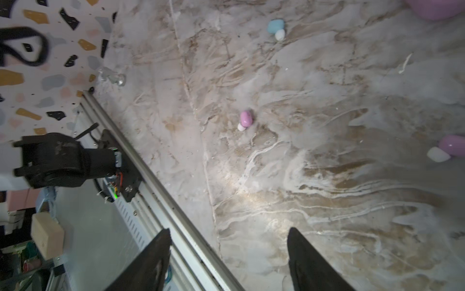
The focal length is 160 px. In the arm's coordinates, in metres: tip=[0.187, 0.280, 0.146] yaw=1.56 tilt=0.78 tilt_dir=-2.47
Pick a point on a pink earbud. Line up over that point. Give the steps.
Pink earbud: at (244, 119)
Spot straight below the gripper: (282, 196)
Error right in the image ~ -0.043 m
Error up in the image ~ 0.095 m
Image right, in the arm's axes = (cos(yaw), sin(yaw)) = (cos(1.56), sin(1.56)) = (0.011, 1.000)
Image up, in the arm's axes = (-sin(yaw), cos(yaw)) = (-1.000, 0.011)
Move = error right * image right + error up * image up = -0.043 * (0.011, 1.000) + 0.095 * (-1.000, 0.011) = (-0.095, -0.042) m
New position = tip + move = (0.187, 0.280) + (-0.095, -0.042) = (0.092, 0.238) m
Length of the move = sqrt((-0.095)**2 + (-0.042)**2) = 0.104 m
Lined up to begin with (within 0.02 m)? 0.104 >= 0.02, so no
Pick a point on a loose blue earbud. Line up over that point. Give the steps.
Loose blue earbud: at (275, 26)
Spot straight below the gripper: (282, 196)
Error right in the image ~ 0.004 m
Error up in the image ~ 0.204 m
Image right, in the arm's axes = (cos(yaw), sin(yaw)) = (cos(1.56), sin(1.56)) = (0.011, 1.000)
Image up, in the arm's axes = (-sin(yaw), cos(yaw)) = (-1.000, 0.011)
Move = error right * image right + error up * image up = 0.004 * (0.011, 1.000) + 0.204 * (-1.000, 0.011) = (-0.204, 0.006) m
New position = tip + move = (0.187, 0.280) + (-0.204, 0.006) = (-0.017, 0.286) m
Length of the move = sqrt((-0.204)**2 + 0.006**2) = 0.204 m
Lined up to begin with (within 0.02 m)? 0.204 >= 0.02, so no
